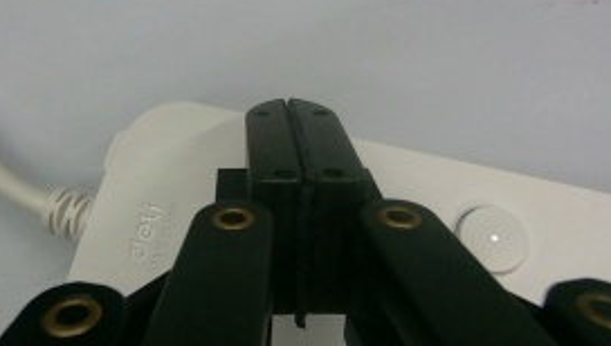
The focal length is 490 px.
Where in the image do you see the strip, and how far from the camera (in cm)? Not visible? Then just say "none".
562,223, 11.8 cm
